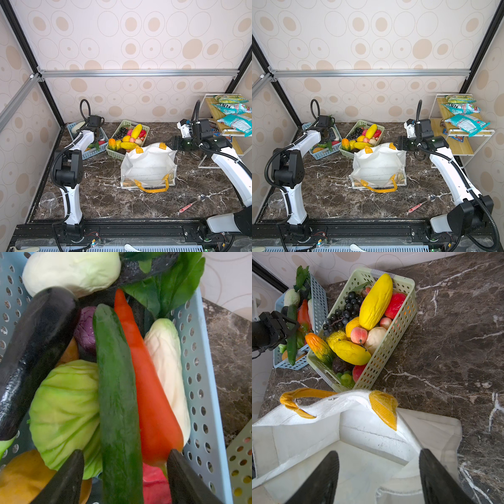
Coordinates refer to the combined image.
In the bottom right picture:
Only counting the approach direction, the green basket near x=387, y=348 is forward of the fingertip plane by 27.7cm.
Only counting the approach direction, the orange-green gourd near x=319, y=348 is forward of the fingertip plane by 31.7cm.
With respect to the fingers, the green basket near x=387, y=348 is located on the right.
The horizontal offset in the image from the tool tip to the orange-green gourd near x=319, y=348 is 15.8cm left.
